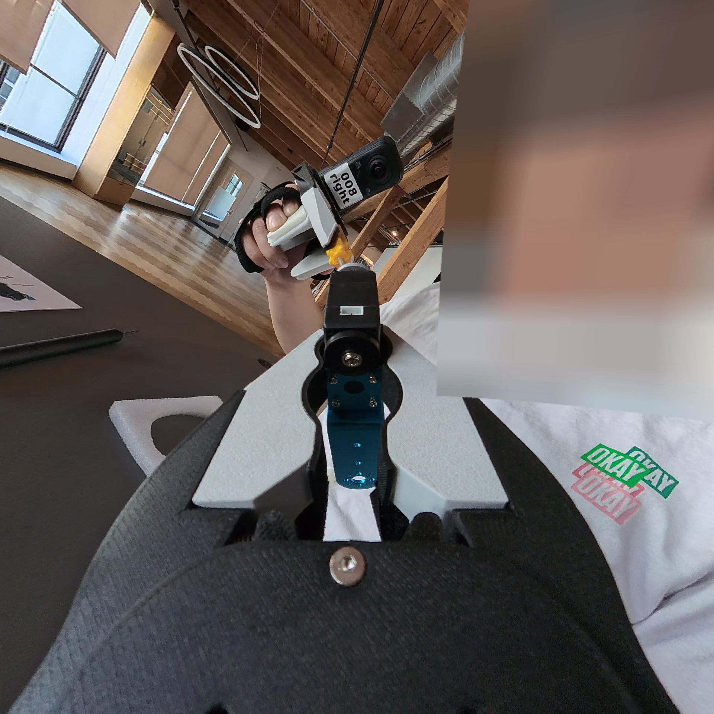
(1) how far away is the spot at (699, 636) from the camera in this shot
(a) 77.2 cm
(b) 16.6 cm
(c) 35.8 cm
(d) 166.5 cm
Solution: b
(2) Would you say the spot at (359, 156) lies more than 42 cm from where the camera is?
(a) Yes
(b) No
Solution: b
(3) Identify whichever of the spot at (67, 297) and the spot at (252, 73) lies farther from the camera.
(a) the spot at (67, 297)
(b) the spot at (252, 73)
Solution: b
